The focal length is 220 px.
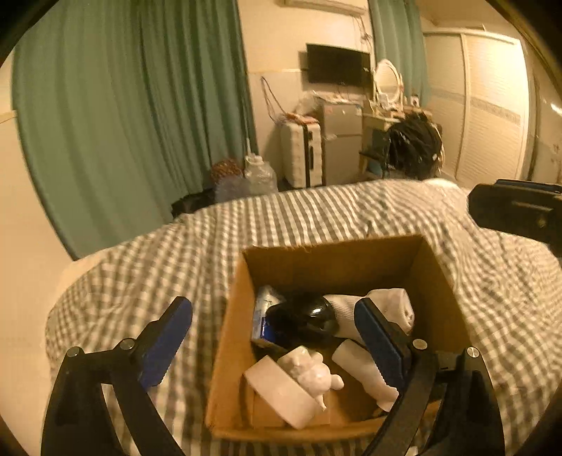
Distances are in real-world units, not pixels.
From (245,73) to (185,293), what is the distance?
82.14 inches

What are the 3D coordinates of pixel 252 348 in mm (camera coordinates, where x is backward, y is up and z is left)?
(-216, -118, 23)

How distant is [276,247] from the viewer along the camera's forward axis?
0.23 metres

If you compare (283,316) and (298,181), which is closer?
(283,316)

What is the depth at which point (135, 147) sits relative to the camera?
46.35 inches

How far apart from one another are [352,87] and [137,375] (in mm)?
2509

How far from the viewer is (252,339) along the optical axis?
0.714 ft

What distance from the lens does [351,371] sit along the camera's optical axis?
19.4cm

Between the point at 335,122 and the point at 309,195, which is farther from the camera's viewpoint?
the point at 335,122

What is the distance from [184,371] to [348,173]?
2037 millimetres

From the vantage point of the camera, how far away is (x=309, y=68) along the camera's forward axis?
1553mm

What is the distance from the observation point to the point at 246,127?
1914mm

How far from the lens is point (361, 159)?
1.49 m

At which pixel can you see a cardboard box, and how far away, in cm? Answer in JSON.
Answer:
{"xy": [231, 336], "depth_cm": 17.1}

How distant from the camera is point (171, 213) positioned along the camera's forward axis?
1830 mm

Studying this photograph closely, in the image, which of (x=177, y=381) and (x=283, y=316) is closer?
(x=177, y=381)

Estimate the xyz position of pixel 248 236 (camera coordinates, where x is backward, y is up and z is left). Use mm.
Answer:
(-382, 8, 44)

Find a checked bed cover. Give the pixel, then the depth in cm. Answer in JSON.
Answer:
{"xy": [316, 218], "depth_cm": 40.6}

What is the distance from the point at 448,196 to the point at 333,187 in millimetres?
340
